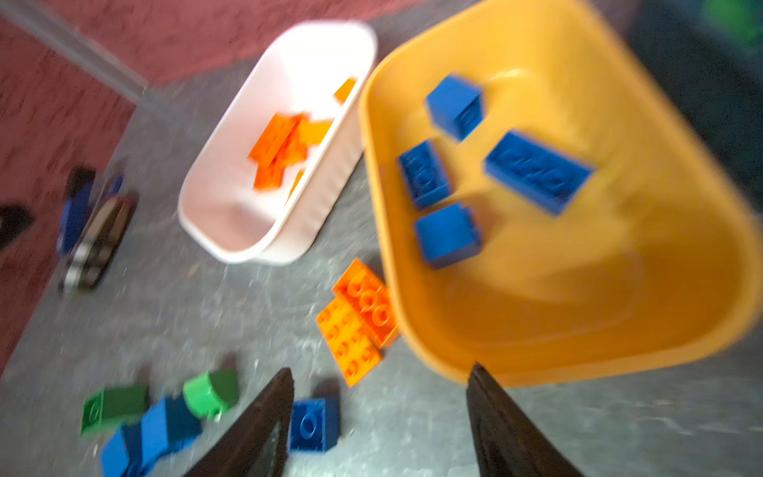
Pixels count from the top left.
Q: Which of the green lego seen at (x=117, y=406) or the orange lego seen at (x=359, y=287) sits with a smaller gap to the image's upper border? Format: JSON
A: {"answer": "the orange lego"}
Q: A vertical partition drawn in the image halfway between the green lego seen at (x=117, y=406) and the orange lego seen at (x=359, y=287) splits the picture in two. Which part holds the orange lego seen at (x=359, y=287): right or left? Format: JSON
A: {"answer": "right"}
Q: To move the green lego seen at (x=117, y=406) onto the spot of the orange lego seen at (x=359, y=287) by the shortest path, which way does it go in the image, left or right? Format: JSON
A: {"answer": "right"}
